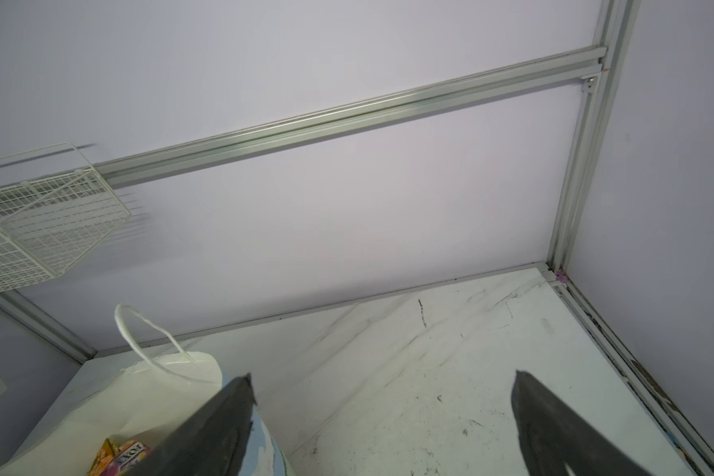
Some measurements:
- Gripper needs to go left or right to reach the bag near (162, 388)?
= left
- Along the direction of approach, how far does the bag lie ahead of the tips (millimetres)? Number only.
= 139
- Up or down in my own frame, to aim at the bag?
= down
